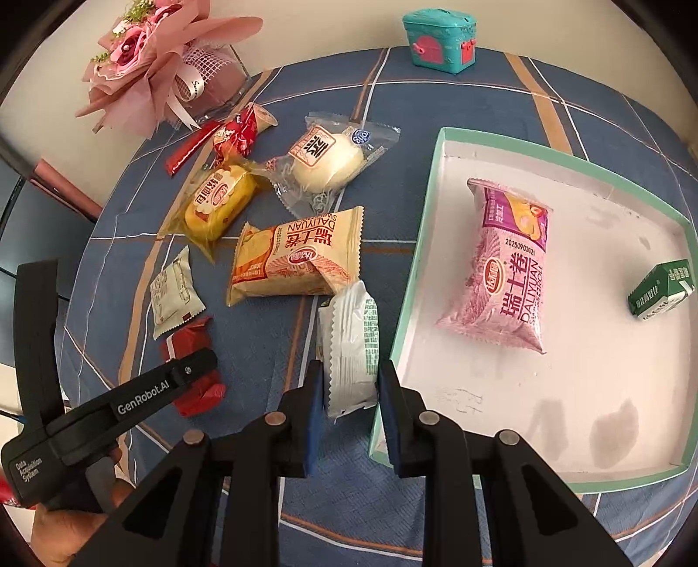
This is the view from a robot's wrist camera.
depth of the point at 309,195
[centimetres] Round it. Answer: Close to 19 centimetres.
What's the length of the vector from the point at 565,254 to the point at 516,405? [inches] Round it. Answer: Approximately 4 inches.
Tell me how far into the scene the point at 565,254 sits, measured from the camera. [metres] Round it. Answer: Close to 0.14 metres.
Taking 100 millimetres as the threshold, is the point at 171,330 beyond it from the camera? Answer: Yes.
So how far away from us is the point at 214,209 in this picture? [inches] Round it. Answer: The depth is 8 inches.
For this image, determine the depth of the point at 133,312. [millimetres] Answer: Estimated at 251 millimetres.
